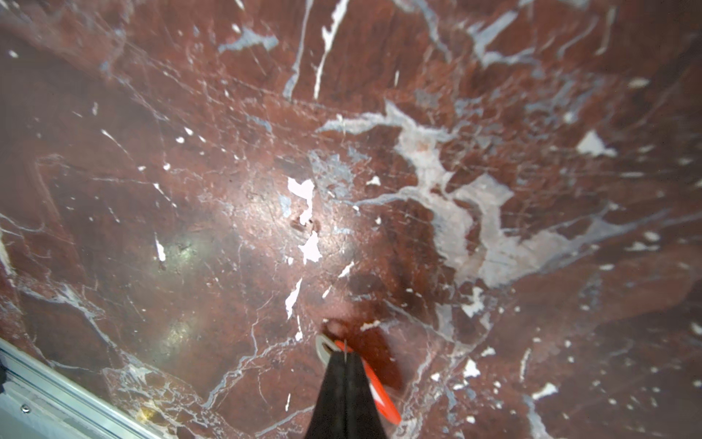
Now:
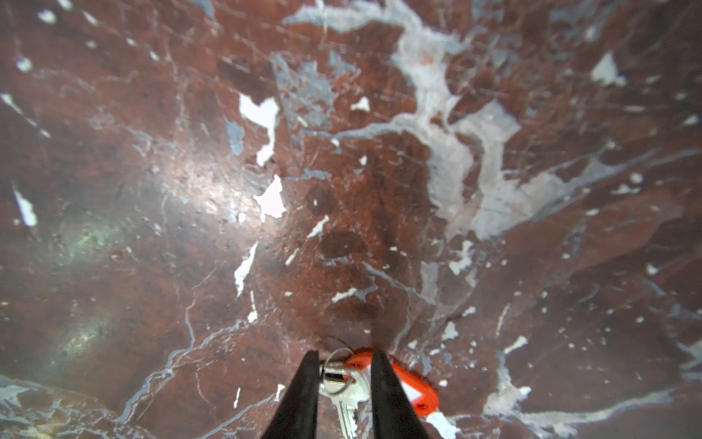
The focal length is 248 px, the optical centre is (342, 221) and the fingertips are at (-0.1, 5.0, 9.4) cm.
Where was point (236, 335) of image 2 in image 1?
[287, 350]
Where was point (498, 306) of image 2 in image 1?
[517, 350]
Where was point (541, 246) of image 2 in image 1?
[554, 297]
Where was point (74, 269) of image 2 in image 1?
[184, 290]
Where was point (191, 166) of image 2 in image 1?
[257, 224]
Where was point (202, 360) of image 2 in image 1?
[262, 366]
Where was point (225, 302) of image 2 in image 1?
[279, 323]
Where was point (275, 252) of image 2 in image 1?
[314, 287]
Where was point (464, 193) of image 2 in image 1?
[468, 247]
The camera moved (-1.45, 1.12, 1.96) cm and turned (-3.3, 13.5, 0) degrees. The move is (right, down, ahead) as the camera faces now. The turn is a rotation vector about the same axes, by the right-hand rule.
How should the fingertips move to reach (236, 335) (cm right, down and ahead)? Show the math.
In image 1: (287, 350)
Lens distortion: small
Corrected for the turn = (287, 350) rotated by (3.3, -13.5, 0) degrees = (224, 342)
Disparity in x = 224 - 236 = -12 px
Pixels from centre = 224 - 342 = -118 px
Depth = (focal length × move right - pixels from centre × move ahead) / disparity = (248 × (-1.45) - (-118) × 1.96) / (-12) = (-359.6 - (-231.28)) / (-12) = -128.32 / (-12) = 10.7 cm
Right of the camera ≈ -4.6 cm
Down from the camera ≈ 4.7 cm
Offset = (right, down, depth) - fingertips = (-4.6, 4.7, 10.7) - (-0.1, 5.0, 9.4) = (-4.5, -0.3, 1.3) cm
Between the fingers? maybe
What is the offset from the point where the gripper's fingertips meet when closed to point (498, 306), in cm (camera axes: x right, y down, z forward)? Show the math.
In image 1: (517, 350)
Lens distortion: small
Corrected for the turn = (517, 350) rotated by (3.3, -13.5, 0) degrees = (438, 318)
Disparity in x = 438 - 498 = -60 px
Pixels from centre = 438 - 342 = 96 px
Depth = (focal length × move right - pixels from centre × move ahead) / disparity = (248 × (-1.45) - 96 × 1.96) / (-60) = (-359.6 - 188.16) / (-60) = -547.76 / (-60) = 9.1 cm
Right of the camera ≈ 5.8 cm
Down from the camera ≈ 2.9 cm
Offset = (right, down, depth) - fingertips = (5.8, 2.9, 9.1) - (-0.1, 5.0, 9.4) = (5.9, -2.1, -0.3) cm
Between the fingers? no
